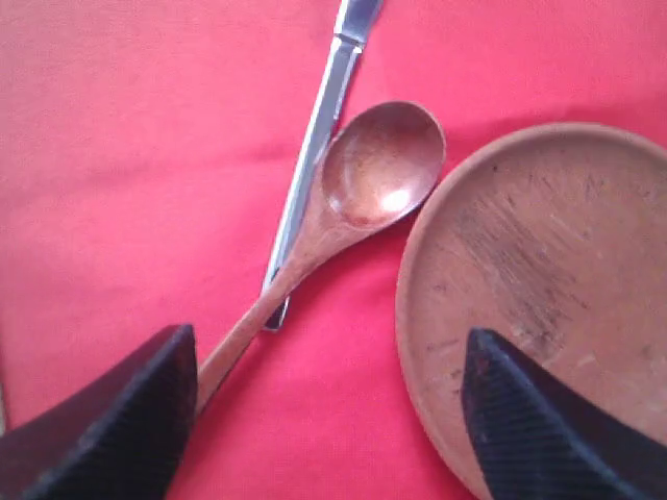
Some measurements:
Estimate the real-world distance between the spoon at 376,168 and the spot at pixel 178,268. [centimetres] No need to be exact. Number only. -> 8
how far is the plate at 541,292 from the knife at 313,156 in real life
[centimetres] No need to be exact. Number only. -> 10
I want to know how far the knife at 313,156 is from the camera. [centimetres] No need to be exact. Number only. -> 19
